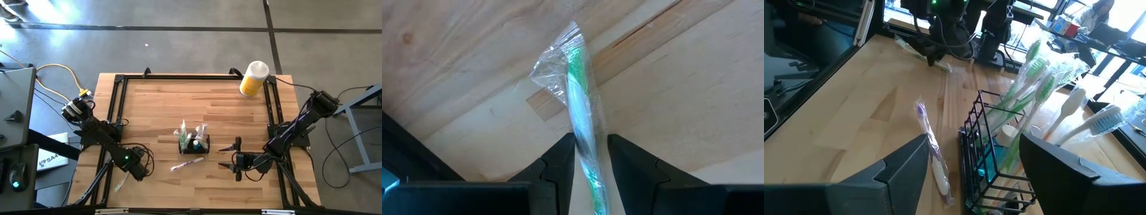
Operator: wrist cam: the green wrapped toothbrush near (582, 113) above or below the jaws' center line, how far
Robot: Up 2 centimeters
